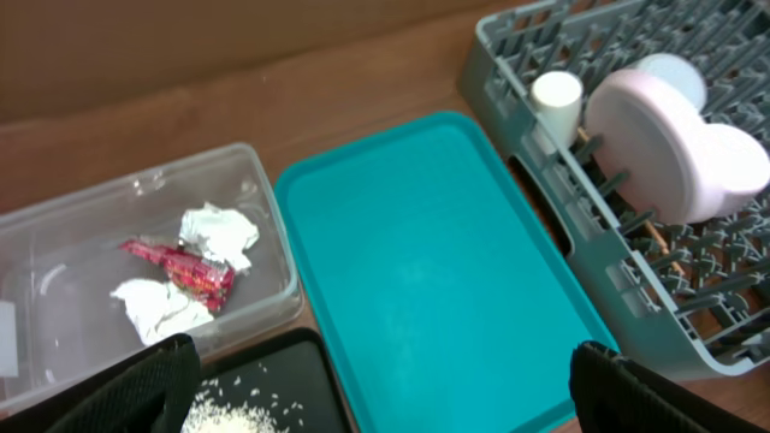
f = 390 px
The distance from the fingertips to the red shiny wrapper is 39.2 cm.
